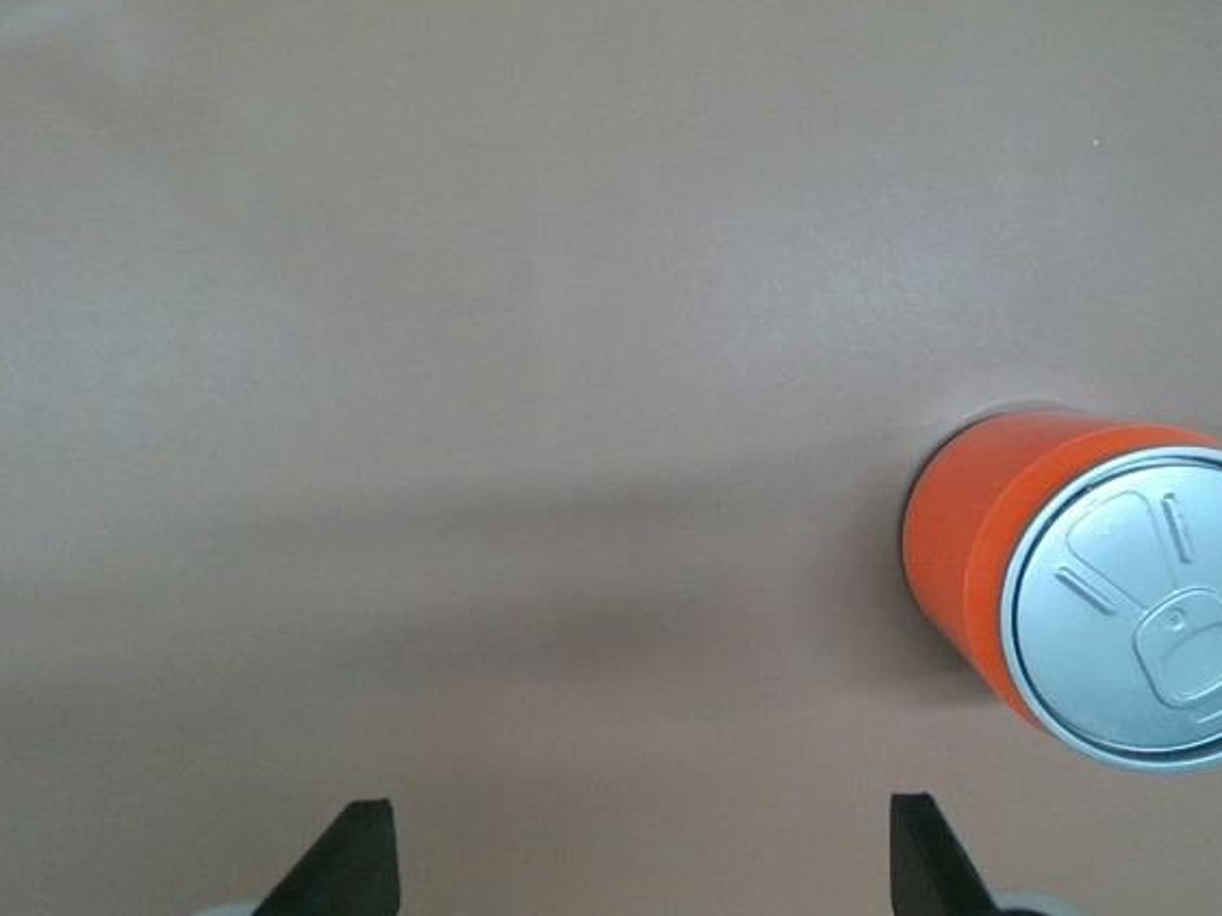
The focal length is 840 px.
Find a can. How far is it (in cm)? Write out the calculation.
Position in the image: (1131, 576)
Edges: (1039, 726), (1199, 435)
Size in the image = √((1199 - 1039)² + (726 - 435)²) = 332 px
Physical size ≈ 16.5 cm
Distance = focal length × physical size / size in the image = 840 × 16.5 / 332 = 41.7 cm
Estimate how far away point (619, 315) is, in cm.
60.5
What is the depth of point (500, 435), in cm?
62.2
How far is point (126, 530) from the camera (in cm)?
64.5
